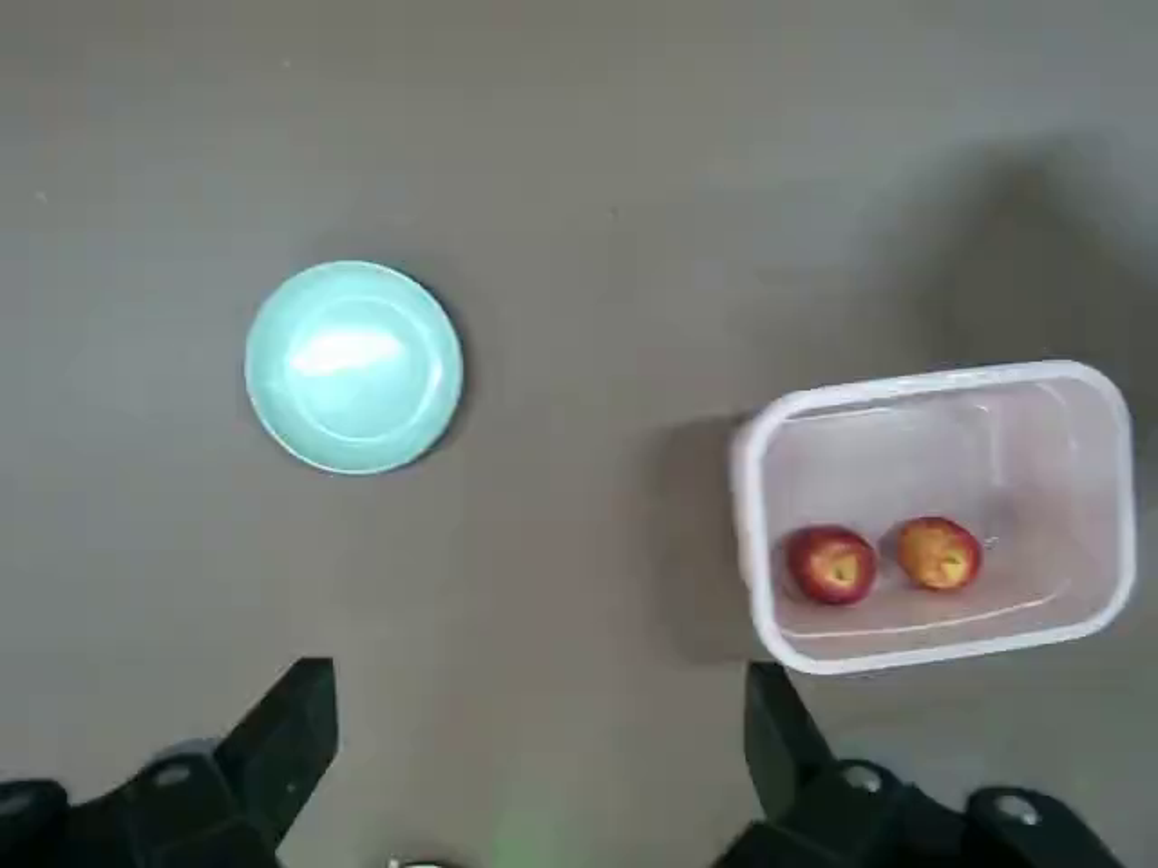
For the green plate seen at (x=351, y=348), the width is 20.5cm.
